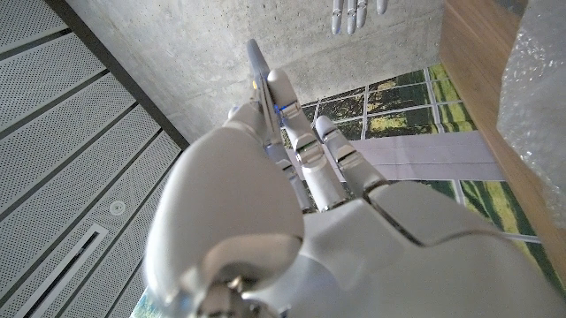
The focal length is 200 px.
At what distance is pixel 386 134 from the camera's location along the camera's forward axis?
1.994 feet

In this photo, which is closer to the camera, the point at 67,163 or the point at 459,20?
the point at 459,20

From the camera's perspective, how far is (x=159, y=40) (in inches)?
39.55

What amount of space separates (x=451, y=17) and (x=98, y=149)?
1.575 metres

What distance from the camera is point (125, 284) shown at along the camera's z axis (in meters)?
1.065

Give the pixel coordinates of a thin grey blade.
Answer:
[256, 64]

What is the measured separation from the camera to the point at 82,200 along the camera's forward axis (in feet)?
3.180

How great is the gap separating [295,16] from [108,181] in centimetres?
120.2

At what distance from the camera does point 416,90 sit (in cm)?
68.1

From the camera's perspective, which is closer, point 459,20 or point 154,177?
point 459,20

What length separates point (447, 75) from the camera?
66.4cm

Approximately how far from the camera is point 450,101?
0.591m

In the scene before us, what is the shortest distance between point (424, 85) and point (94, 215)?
155.6 cm

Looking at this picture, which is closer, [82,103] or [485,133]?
[485,133]

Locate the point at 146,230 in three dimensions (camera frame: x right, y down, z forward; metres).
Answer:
(-0.792, 0.365, 1.178)

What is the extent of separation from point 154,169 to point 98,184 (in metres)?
0.285

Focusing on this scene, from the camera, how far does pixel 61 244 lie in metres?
0.894

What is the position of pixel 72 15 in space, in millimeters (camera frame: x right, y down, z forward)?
(-1068, -709, 1023)
